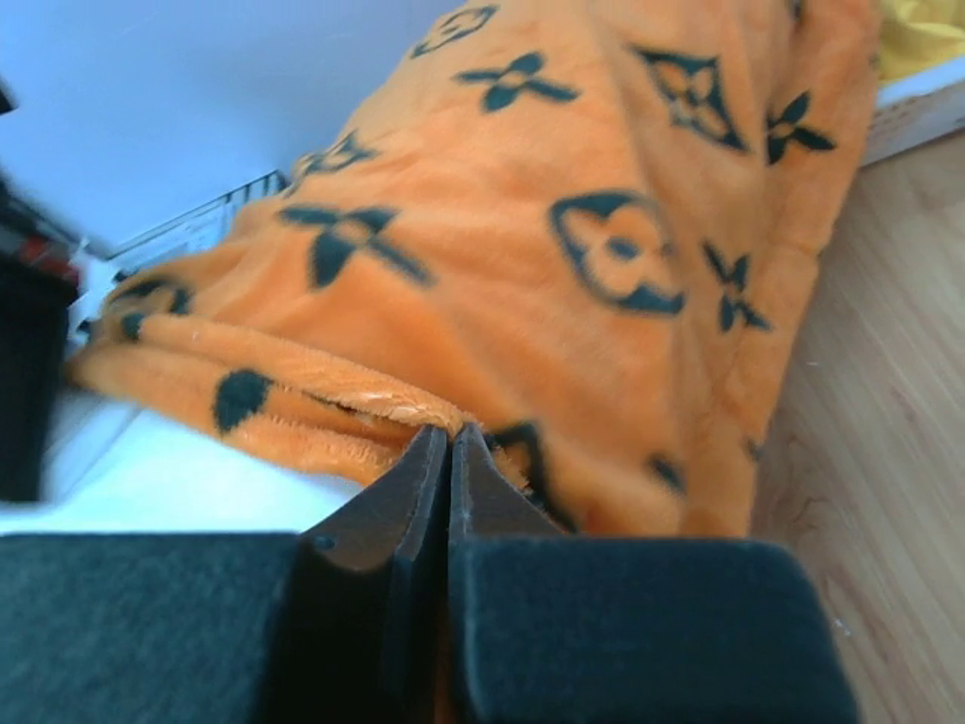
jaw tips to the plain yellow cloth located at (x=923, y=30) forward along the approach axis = 30 centimetres
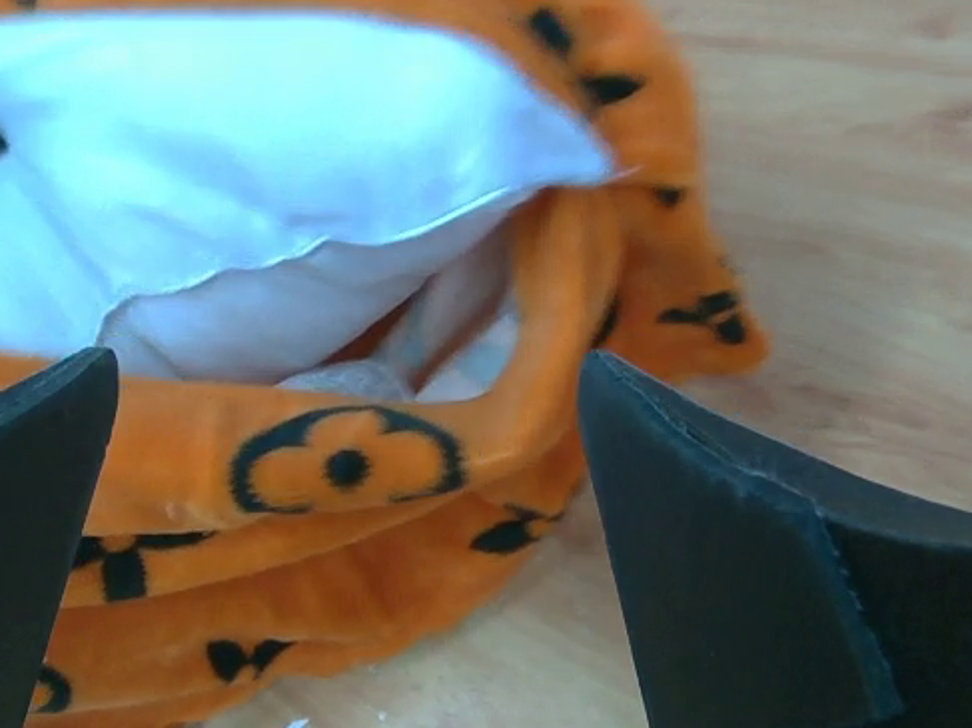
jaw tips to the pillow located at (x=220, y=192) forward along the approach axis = 8 centimetres
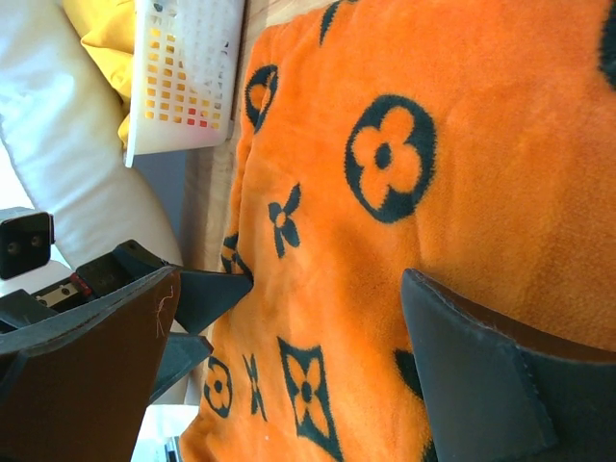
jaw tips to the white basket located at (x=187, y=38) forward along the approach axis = 29 centimetres
